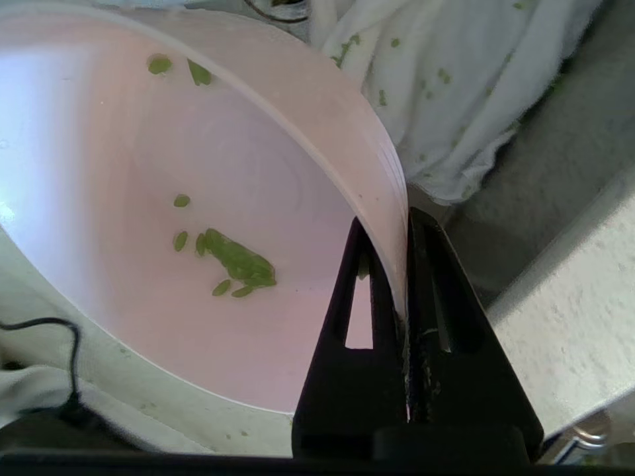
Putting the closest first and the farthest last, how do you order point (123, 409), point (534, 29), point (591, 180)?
1. point (591, 180)
2. point (534, 29)
3. point (123, 409)

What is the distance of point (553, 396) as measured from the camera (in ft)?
0.870

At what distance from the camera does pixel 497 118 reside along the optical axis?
0.357 m

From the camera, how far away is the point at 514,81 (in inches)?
13.15

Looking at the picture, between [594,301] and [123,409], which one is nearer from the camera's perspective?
[594,301]

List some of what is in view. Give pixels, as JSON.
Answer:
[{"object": "pale pink bowl", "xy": [129, 199]}]

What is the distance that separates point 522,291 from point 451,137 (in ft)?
0.650

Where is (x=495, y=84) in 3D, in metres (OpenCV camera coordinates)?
(0.151, -0.130, 0.347)

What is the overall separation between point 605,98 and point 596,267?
0.106 m

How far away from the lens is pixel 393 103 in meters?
0.389

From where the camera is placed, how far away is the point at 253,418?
0.458 metres

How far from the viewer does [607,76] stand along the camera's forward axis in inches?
9.71

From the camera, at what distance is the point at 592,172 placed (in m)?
0.216

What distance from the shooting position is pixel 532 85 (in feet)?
1.080

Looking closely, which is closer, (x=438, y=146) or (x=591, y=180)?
(x=591, y=180)

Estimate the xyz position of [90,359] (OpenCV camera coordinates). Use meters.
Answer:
(-0.251, 0.135, 0.493)

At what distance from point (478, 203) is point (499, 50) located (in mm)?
137

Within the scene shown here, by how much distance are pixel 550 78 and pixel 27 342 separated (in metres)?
0.609
